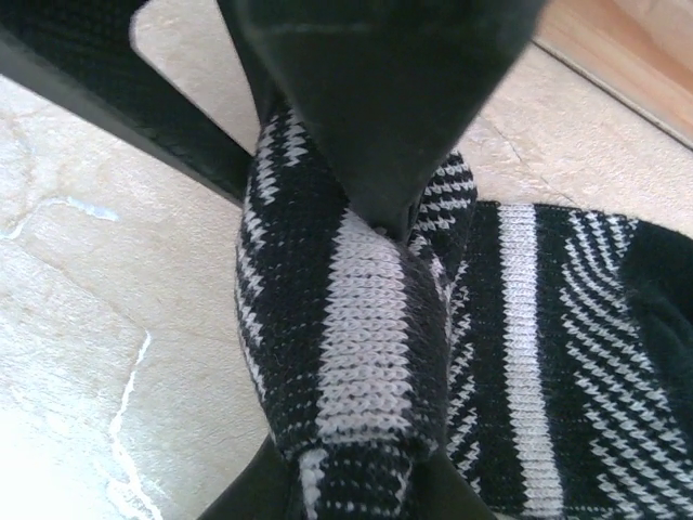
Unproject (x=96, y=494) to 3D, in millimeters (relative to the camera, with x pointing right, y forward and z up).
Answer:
(-54, 92, -52)

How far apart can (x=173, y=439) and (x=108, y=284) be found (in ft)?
0.137

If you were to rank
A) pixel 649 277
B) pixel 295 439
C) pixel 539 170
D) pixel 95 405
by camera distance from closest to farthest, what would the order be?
pixel 295 439 → pixel 95 405 → pixel 649 277 → pixel 539 170

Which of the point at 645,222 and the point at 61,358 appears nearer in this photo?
the point at 61,358

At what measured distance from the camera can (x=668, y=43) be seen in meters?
0.135

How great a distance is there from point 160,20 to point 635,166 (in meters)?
0.169

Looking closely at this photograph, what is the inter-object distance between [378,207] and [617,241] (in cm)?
9.0

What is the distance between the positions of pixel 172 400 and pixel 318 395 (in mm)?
57

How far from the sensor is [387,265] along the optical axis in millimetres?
70

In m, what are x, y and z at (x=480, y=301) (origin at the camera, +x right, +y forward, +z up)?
(0.036, 0.112, -0.012)

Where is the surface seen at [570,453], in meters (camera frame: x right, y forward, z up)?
(0.055, 0.103, -0.048)

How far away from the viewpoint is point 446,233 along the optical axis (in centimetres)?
8.6

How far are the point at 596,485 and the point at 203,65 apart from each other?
16.0cm

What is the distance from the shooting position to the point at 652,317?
11.5cm

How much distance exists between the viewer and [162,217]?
0.116 m

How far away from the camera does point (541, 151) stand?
0.144 m

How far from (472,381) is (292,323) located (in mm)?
60

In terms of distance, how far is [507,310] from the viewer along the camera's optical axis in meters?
0.112

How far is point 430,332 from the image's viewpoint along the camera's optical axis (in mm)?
69

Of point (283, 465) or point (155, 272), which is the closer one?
point (283, 465)

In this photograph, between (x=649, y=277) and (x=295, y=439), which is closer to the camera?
(x=295, y=439)

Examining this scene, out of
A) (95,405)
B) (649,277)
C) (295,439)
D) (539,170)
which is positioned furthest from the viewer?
(539,170)

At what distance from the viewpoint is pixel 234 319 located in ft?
0.359
